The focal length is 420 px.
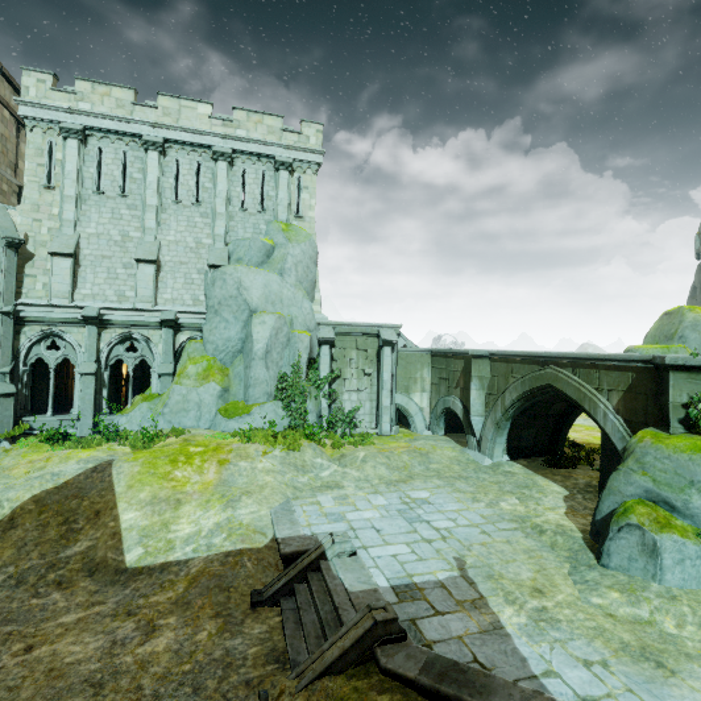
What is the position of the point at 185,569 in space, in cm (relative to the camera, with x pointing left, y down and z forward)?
(406, 538, 1077)

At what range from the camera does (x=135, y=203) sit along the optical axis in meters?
20.5

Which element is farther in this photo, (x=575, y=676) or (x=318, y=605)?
(x=318, y=605)

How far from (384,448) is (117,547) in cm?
1182

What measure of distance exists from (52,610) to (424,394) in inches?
734

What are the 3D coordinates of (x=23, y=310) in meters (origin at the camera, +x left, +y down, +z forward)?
(14.35, -1.81, 18.88)

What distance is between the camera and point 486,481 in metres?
16.2

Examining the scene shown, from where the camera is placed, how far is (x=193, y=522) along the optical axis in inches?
490

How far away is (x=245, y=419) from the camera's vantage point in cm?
1885

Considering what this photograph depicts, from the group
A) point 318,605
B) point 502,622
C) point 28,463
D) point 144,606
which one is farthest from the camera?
point 28,463

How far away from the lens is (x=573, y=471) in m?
17.3

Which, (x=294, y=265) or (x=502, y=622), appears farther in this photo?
(x=294, y=265)

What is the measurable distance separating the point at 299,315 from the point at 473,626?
15531 mm

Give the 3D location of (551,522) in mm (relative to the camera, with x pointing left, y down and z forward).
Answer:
(-5831, 4953, 12276)

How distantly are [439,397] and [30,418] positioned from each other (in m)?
19.6

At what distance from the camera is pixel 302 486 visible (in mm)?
15012

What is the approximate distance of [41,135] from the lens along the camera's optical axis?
19.4m

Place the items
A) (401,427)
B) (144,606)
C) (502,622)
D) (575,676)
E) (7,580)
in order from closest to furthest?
(575,676)
(502,622)
(144,606)
(7,580)
(401,427)

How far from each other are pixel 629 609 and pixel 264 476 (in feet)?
35.1

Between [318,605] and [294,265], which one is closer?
[318,605]

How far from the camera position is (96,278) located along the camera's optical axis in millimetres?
19845

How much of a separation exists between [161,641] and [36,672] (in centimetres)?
201

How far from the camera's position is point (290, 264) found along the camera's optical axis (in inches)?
832
